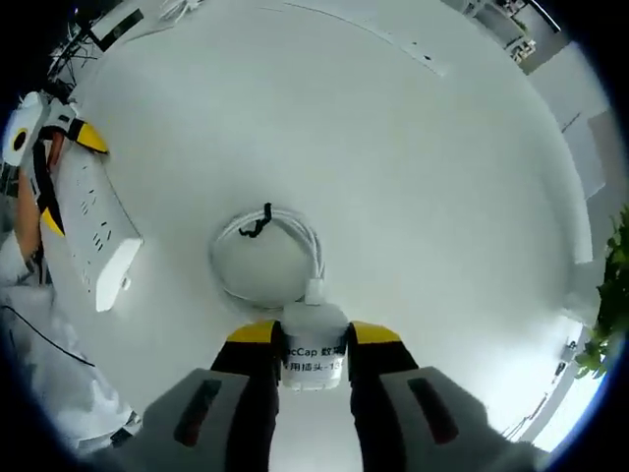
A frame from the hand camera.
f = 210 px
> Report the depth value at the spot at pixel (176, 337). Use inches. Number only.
5.0
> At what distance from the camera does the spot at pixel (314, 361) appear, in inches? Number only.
3.7
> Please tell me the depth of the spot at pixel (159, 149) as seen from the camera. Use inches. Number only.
5.2
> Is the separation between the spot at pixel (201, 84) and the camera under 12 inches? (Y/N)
Y
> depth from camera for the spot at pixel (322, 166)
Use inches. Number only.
5.6
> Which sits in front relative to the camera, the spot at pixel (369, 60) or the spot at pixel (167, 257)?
spot at pixel (167, 257)
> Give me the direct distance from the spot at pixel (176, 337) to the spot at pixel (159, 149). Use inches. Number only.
6.3
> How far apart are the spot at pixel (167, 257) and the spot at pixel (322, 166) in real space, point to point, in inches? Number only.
5.3
